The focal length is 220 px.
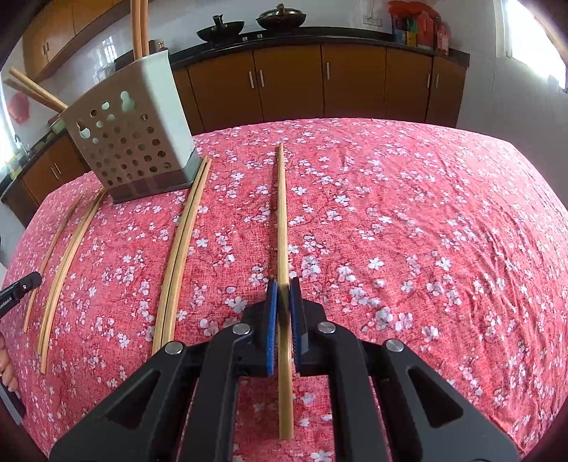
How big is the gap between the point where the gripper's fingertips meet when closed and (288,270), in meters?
0.015

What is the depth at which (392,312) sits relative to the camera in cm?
11.3

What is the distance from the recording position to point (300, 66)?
984 mm

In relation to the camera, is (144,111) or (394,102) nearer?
(144,111)

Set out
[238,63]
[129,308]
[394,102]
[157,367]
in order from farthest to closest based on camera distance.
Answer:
[394,102] > [238,63] > [129,308] > [157,367]

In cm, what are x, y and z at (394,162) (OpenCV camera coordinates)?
(12.3, -7.5, 21.3)

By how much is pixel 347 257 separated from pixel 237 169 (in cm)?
15.0

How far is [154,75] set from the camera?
12.7cm

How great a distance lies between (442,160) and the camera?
214mm

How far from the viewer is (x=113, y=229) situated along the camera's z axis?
0.622 feet

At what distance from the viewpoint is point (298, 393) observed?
0.300 ft

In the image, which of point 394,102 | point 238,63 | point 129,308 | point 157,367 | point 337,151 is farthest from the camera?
point 394,102

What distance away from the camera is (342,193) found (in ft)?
0.610

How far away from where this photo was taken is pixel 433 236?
0.144 meters

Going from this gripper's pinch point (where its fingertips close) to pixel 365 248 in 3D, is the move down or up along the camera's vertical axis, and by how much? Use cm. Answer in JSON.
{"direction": "up", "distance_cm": 2.4}

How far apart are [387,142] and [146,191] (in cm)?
30.0

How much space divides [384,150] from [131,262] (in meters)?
0.293

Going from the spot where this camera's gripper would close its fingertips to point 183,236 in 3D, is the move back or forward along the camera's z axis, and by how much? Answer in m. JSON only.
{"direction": "forward", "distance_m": 0.035}

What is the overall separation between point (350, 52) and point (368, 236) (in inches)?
51.94

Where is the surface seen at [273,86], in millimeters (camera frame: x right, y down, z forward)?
(-57, -835, 1069)

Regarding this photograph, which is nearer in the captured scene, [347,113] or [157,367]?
[157,367]

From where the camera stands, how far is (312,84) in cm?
107.3

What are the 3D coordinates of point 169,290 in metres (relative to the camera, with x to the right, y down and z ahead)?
(-0.079, 0.042, 0.134)

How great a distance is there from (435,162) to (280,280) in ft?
0.767

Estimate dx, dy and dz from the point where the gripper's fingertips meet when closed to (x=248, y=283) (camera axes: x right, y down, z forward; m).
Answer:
(-0.024, -0.003, 0.009)

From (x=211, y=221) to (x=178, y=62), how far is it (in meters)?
1.279
